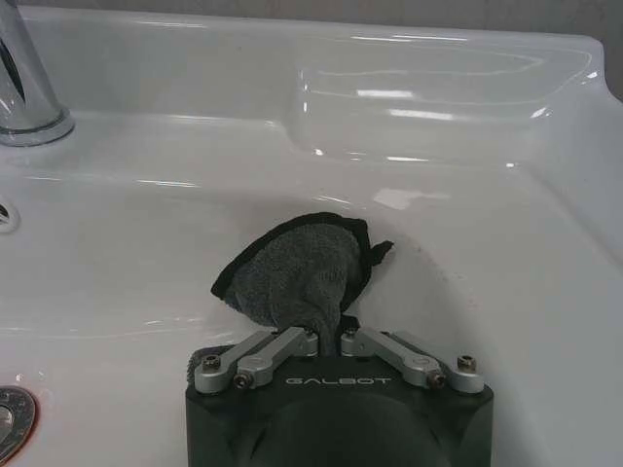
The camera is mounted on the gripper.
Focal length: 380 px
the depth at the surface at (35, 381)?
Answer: Approx. 23.4 cm
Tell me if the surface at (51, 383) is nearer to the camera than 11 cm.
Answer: No
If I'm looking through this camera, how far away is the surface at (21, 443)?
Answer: Approx. 20.8 cm
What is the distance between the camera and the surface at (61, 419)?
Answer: Approx. 22.0 cm
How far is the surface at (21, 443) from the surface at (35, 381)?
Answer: Approx. 3.7 cm
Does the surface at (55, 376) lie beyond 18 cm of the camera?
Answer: Yes
